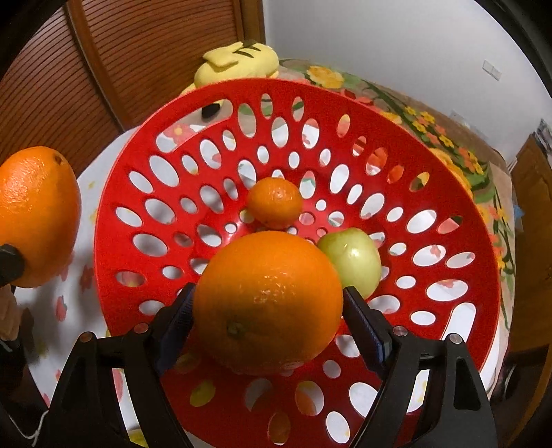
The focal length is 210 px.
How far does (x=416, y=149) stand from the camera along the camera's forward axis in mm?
125

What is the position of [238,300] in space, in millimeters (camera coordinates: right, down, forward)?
(-12, 27, 75)

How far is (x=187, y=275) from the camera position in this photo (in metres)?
0.147

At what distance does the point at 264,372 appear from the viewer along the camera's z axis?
76mm

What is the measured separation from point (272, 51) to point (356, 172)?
926 mm

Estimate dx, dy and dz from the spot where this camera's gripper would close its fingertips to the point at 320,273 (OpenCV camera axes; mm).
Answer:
(20, -17, -43)

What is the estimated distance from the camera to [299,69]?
0.851 meters

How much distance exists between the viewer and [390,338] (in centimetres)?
6.3

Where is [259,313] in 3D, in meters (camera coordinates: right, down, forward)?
(-0.004, 0.031, 0.073)

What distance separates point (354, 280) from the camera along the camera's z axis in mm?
126

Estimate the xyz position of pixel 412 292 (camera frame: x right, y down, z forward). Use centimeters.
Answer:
(9.7, 4.3, 11.6)

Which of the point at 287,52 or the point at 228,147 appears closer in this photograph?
the point at 228,147

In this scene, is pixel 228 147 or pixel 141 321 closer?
pixel 141 321

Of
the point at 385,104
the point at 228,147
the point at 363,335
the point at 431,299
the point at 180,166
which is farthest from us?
the point at 385,104

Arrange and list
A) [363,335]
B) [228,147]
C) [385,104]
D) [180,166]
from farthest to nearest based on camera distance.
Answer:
[385,104], [228,147], [180,166], [363,335]

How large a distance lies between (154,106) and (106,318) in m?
0.839

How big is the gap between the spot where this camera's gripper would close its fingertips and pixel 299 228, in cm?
7.6

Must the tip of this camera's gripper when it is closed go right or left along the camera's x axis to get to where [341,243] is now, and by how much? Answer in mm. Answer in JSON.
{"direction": "right", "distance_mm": 45}

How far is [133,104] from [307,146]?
29.19 inches

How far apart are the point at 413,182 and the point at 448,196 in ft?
0.110

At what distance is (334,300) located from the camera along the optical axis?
8.5cm

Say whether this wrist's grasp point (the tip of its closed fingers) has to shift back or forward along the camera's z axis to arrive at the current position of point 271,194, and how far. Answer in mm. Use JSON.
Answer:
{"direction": "forward", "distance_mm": 32}

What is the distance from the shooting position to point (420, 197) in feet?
0.428

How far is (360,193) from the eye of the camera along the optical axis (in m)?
0.179

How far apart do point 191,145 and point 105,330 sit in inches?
7.91

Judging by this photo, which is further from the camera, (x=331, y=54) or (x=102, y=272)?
(x=331, y=54)

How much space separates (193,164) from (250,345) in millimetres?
145
